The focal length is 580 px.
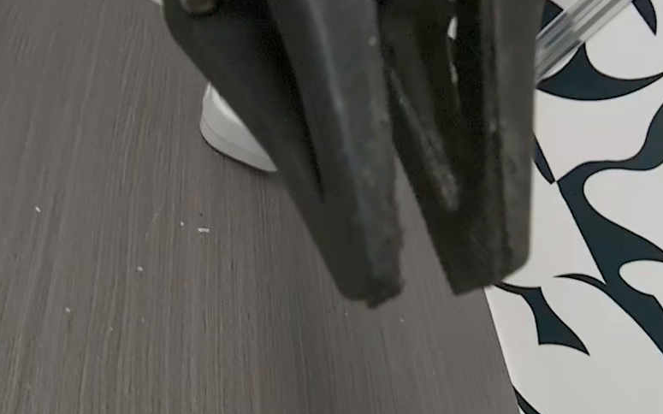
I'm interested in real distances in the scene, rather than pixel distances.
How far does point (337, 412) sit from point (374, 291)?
1.275 ft

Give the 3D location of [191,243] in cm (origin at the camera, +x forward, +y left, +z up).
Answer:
(44.7, 10.7, -2.7)

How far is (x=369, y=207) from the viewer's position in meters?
0.08

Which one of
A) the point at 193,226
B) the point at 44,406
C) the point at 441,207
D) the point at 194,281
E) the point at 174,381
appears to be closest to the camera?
the point at 441,207

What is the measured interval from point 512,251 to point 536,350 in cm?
62.2

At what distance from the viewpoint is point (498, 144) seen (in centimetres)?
8.4

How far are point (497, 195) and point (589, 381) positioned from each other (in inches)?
23.23

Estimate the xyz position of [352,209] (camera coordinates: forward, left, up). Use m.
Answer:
(0.079, -0.003, -0.001)

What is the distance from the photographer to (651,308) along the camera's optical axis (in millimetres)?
565

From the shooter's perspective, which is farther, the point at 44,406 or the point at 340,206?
the point at 44,406

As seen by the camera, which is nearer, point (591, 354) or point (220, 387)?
point (220, 387)

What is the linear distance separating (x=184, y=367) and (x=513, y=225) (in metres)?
0.34

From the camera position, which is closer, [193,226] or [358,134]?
[358,134]

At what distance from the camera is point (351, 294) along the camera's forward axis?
3.39 inches

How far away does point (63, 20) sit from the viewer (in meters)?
0.49

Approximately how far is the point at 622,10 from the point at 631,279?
32.0 cm

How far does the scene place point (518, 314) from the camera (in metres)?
0.68

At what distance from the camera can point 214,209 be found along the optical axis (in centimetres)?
48.0

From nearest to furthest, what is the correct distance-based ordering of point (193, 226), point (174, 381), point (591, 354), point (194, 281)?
point (174, 381), point (194, 281), point (193, 226), point (591, 354)

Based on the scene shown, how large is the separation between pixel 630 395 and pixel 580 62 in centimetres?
38.9

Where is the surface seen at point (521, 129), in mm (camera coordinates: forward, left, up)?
(84, -28, 11)

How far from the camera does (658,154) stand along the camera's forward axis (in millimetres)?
607

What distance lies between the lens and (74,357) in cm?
34.5
